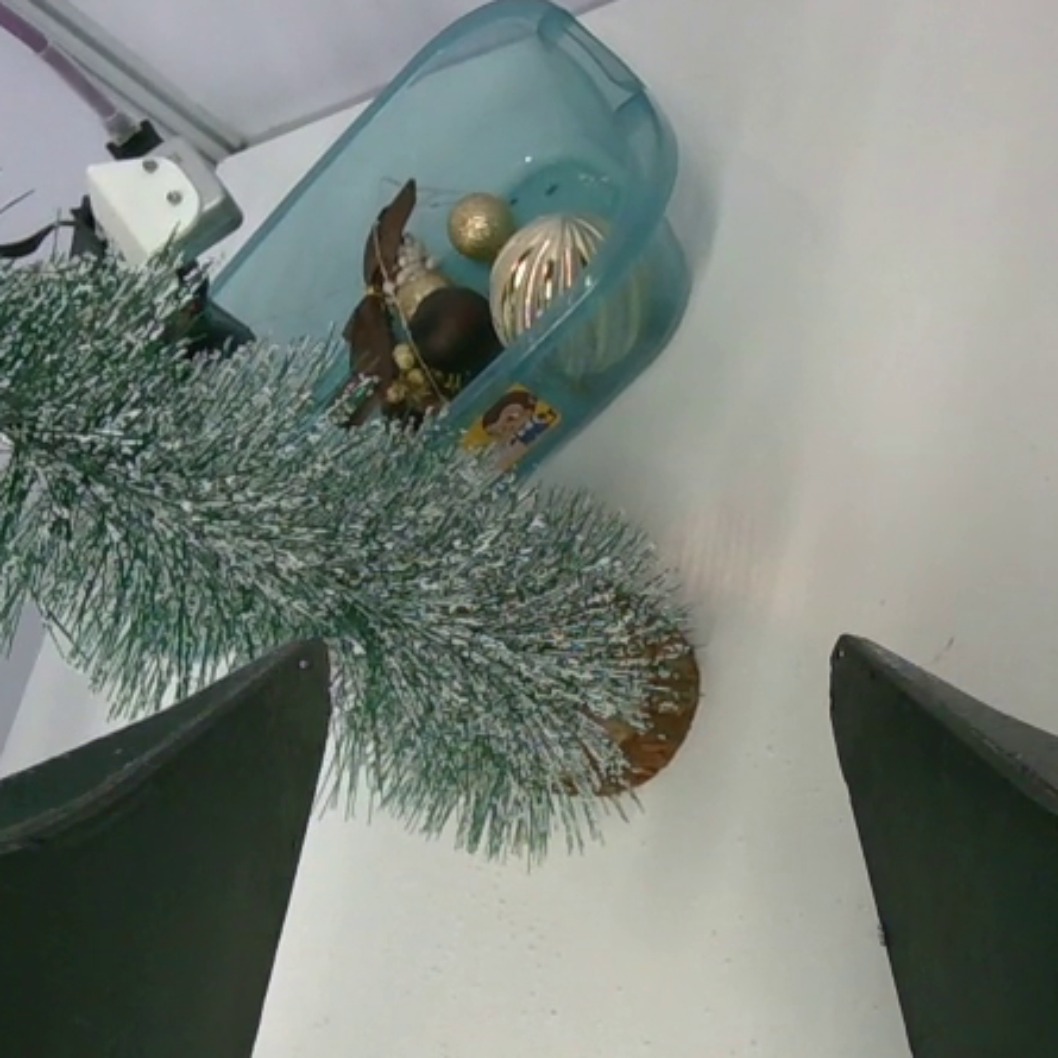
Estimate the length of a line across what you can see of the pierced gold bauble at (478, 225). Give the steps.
Actual span ≈ 3.6 cm
Endpoints: (462, 251), (497, 197)
Apparent span = √((497 - 462)² + (251 - 197)²) = 64 px
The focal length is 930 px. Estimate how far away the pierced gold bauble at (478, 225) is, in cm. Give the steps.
Distance = focal length · actual span / apparent span = 930 · 3.6 / 64 = 52.3 cm
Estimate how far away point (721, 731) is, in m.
0.37
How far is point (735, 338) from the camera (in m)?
0.43
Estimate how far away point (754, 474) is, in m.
0.40
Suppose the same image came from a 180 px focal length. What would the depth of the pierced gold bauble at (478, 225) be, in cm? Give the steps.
Distance = focal length · actual span / apparent span = 180 · 3.6 / 64 = 10.1 cm
